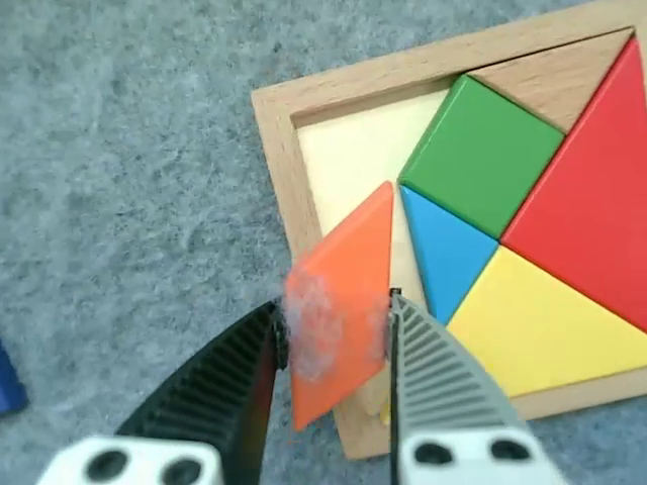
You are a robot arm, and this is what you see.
To wedge a folded napkin into the gap between the red triangle @ <591, 202> and the green square @ <480, 153>, which side of the red triangle @ <591, 202> should it go against, from the camera's view: right or left?
Answer:
left
Imagine showing someone this image flipped left-to-right; which object would they see farther left, the red triangle @ <591, 202> or the bare strip @ <349, 153>?
Answer:
the red triangle
If a cursor moved straight across the picture from left to right, would it pass the green square @ <480, 153> before the bare strip @ <349, 153>?
Answer:
no
Turning the picture 90 degrees anticlockwise into portrait, which half would hold the blue triangle @ <444, 253>, the bottom or top?
Answer:
top
